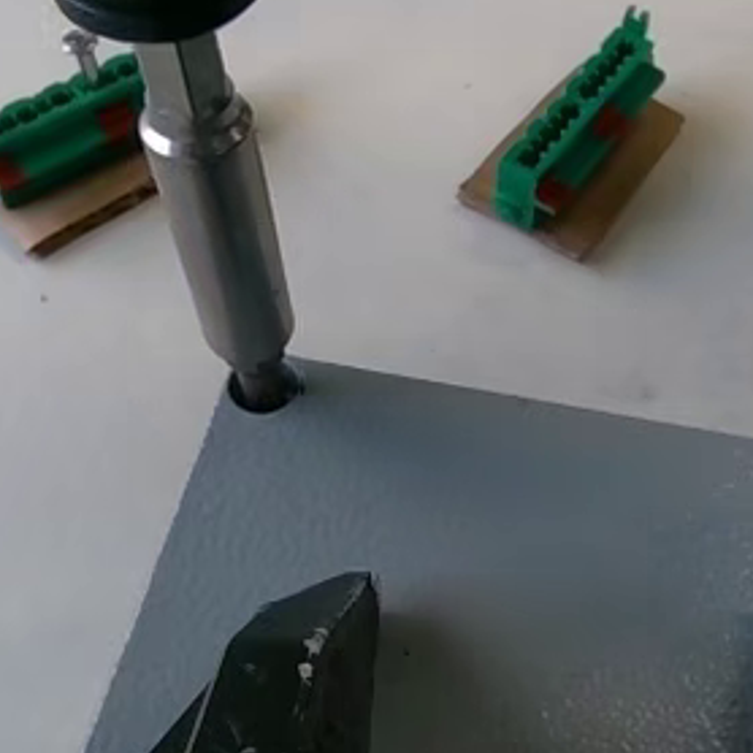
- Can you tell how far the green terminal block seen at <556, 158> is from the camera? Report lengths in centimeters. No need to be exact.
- 19 cm
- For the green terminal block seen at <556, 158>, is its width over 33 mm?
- no
